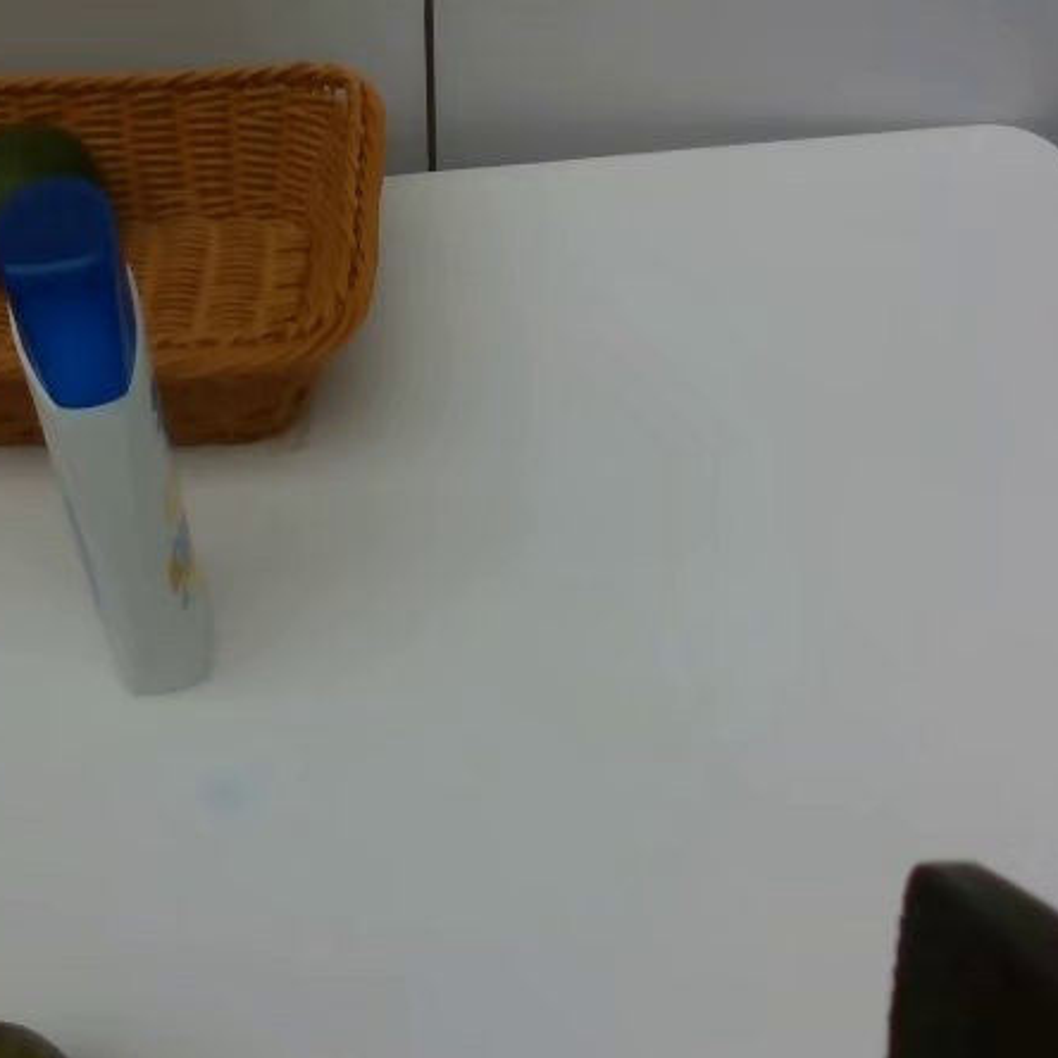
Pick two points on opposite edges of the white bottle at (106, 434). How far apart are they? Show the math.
Real span ≈ 3.1 cm
Opposite edges: (48, 449), (161, 422)
Span in pixels = √((161 - 48)² + (449 - 422)²) = 116 px
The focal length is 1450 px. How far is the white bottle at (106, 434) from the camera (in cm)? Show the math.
Depth = focal length × real span / span in pixels = 1450 × 3.1 / 116 = 38.8 cm
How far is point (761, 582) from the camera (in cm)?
48.3
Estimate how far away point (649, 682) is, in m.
0.459
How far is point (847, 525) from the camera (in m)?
0.497
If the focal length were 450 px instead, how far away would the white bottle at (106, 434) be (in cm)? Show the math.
Depth = focal length × real span / span in pixels = 450 × 3.1 / 116 = 12.0 cm
